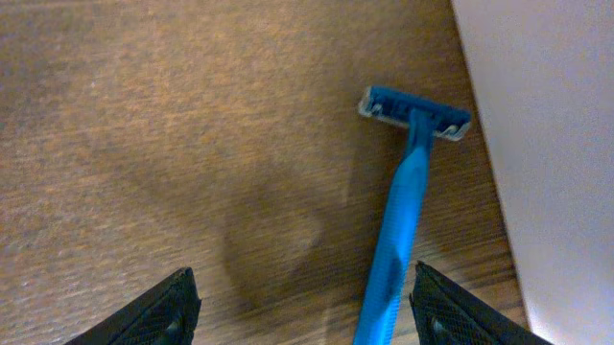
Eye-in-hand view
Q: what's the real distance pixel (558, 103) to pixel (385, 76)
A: 0.062 m.
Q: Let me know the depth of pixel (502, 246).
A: 0.125 m.
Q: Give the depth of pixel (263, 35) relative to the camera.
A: 0.132 m.
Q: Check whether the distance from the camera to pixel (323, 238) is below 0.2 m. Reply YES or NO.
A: YES.
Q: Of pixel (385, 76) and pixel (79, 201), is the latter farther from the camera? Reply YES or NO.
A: NO.
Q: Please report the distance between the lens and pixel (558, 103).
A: 0.096 m.
